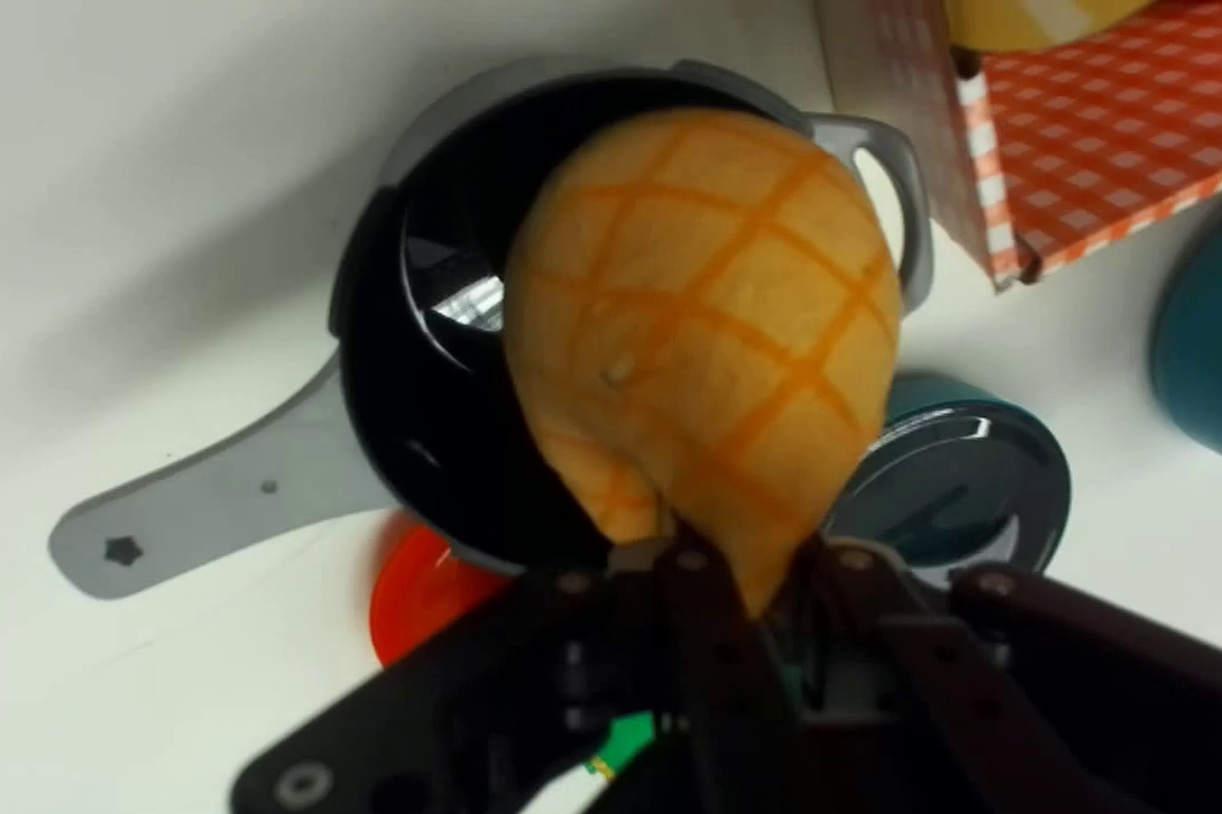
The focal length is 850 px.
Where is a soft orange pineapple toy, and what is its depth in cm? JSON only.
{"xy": [702, 286], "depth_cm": 13.3}
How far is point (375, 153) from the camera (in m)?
0.23
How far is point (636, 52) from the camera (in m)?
0.24
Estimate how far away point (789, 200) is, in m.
0.14
